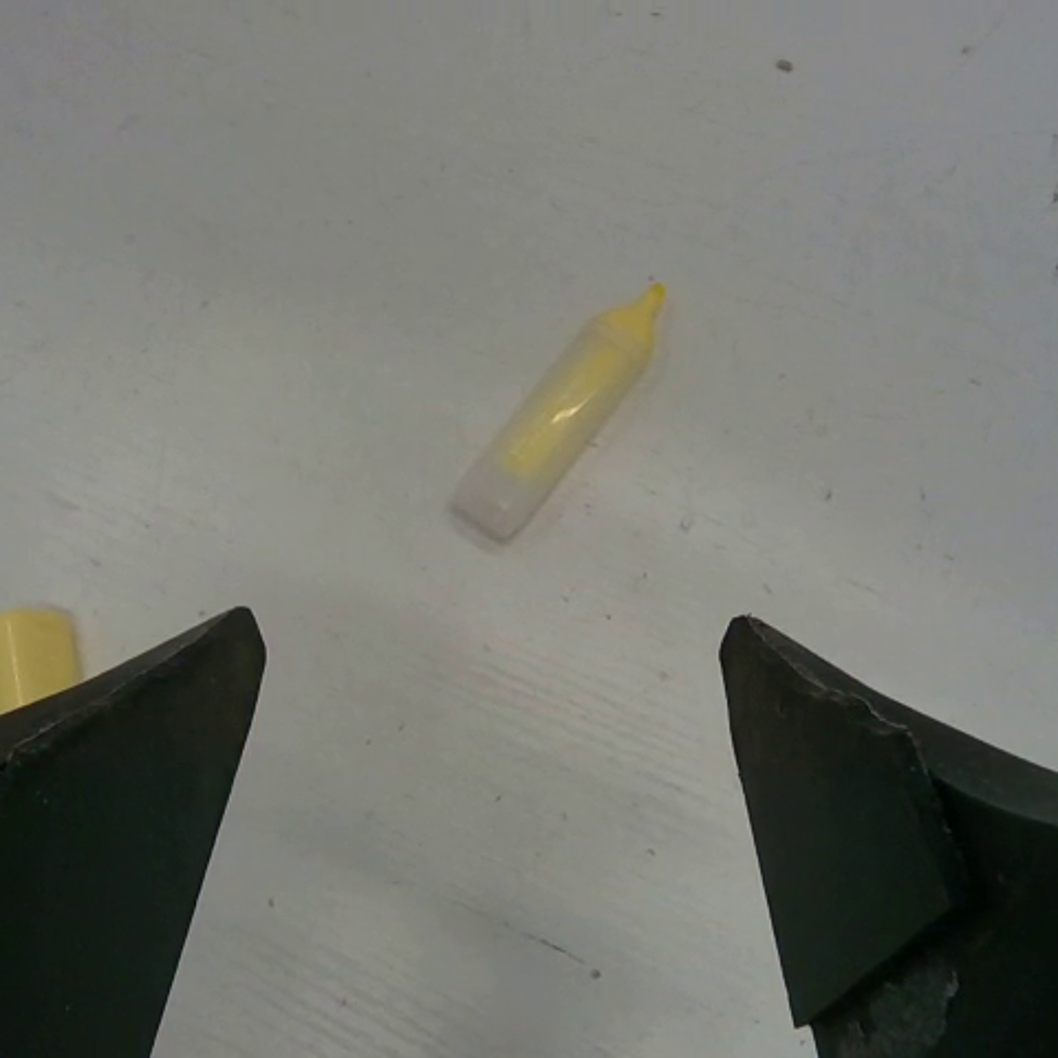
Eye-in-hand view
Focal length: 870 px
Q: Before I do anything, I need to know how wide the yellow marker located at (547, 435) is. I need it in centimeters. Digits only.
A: 2.4
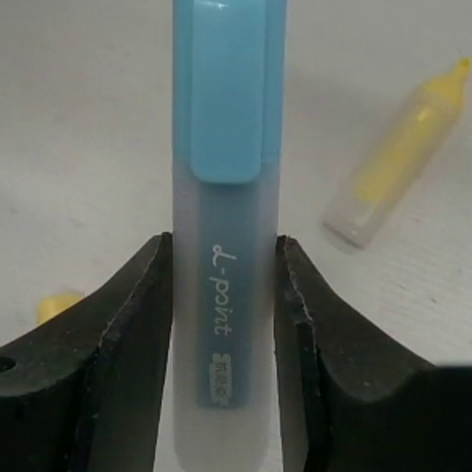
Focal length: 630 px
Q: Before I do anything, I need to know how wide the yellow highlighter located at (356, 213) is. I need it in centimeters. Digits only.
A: 2.2
